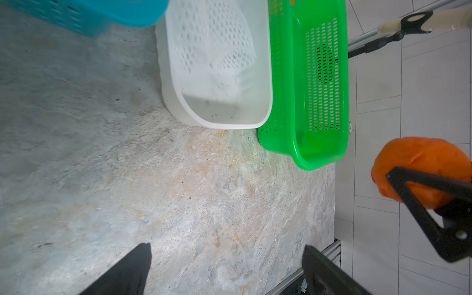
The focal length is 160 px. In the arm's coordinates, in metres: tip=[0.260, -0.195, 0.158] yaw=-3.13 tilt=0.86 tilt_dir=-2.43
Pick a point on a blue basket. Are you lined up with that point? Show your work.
Blue basket: at (61, 14)
Spot straight below the gripper: (150, 202)
Error right in the picture ≈ -0.079 m
Error up in the picture ≈ 0.154 m
Picture right, in the arm's axes = (cos(yaw), sin(yaw)) = (cos(-3.13), sin(-3.13)) = (-1.000, -0.012)
Picture up, in the arm's axes = (-sin(yaw), cos(yaw)) = (0.012, -1.000)
Move = error right * picture right + error up * picture up = -0.079 * (-1.000, -0.012) + 0.154 * (0.012, -1.000) = (0.081, -0.153) m
Goal = tip + move = (0.260, -0.195) + (0.081, -0.153) = (0.341, -0.348) m
Distance to move = sqrt(0.081^2 + (-0.153)^2) = 0.173 m
Lined up (within 0.02 m)? 0.173 >= 0.02, so no
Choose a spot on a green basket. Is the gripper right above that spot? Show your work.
Green basket: at (303, 131)
Spot straight below the gripper: (150, 202)
Error right in the picture ≈ 0.384 m
Error up in the picture ≈ 0.123 m
Picture right, in the arm's axes = (cos(yaw), sin(yaw)) = (cos(-3.13), sin(-3.13)) = (-1.000, -0.012)
Picture up, in the arm's axes = (-sin(yaw), cos(yaw)) = (0.012, -1.000)
Move = error right * picture right + error up * picture up = 0.384 * (-1.000, -0.012) + 0.123 * (0.012, -1.000) = (-0.383, -0.128) m
Goal = tip + move = (0.260, -0.195) + (-0.383, -0.128) = (-0.123, -0.323) m
Distance to move = sqrt((-0.383)^2 + (-0.128)^2) = 0.404 m
Lined up (within 0.02 m)? 0.404 >= 0.02, so no
